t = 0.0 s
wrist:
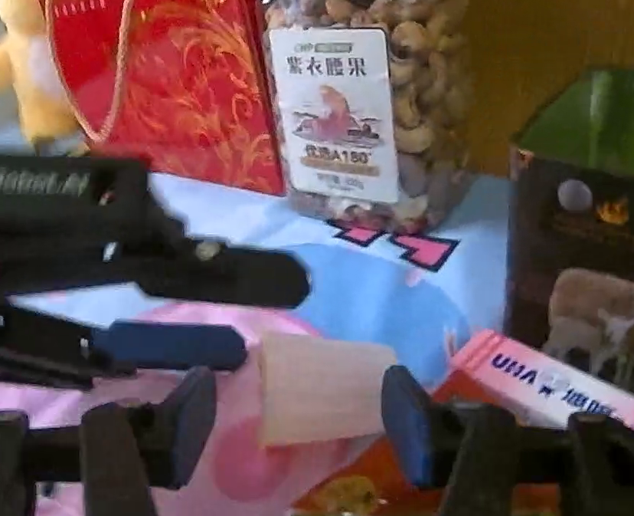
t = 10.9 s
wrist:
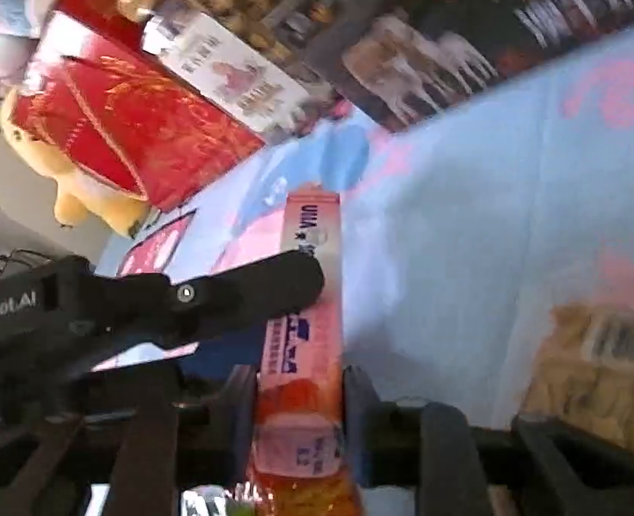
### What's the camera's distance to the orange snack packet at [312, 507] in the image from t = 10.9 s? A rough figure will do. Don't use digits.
thirteen centimetres

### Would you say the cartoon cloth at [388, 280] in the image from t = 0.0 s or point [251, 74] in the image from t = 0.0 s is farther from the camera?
point [251, 74] in the image from t = 0.0 s

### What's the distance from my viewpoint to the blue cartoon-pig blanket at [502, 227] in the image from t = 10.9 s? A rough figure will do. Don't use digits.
eighteen centimetres

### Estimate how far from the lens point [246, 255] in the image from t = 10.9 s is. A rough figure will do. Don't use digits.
thirty-four centimetres

